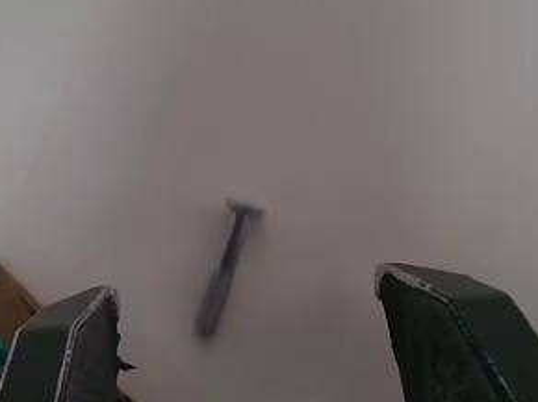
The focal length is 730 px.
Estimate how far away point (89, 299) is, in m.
0.11
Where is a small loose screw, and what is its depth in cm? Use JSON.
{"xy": [229, 265], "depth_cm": 10.5}
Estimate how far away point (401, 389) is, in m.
0.09
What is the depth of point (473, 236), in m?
0.10
